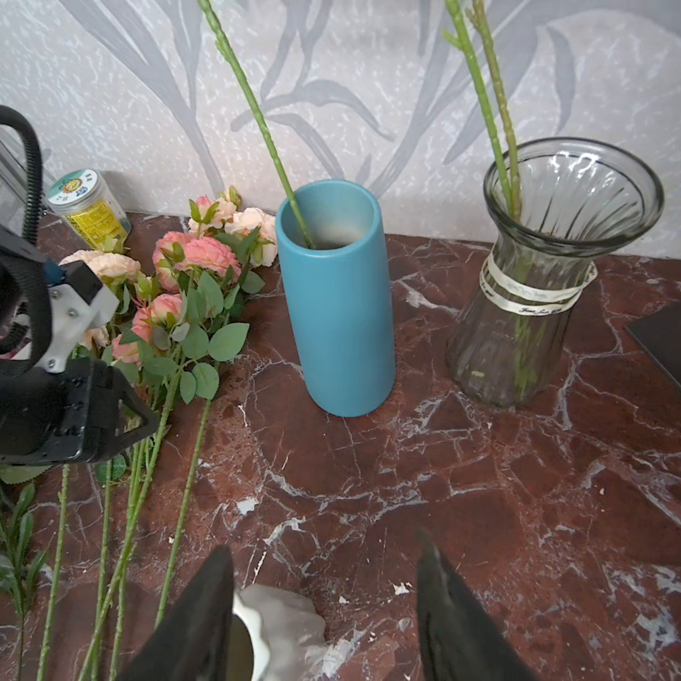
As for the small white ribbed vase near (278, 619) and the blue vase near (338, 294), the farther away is the blue vase.
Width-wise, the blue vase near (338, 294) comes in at 77 mm.
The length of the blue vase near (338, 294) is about 214 mm.
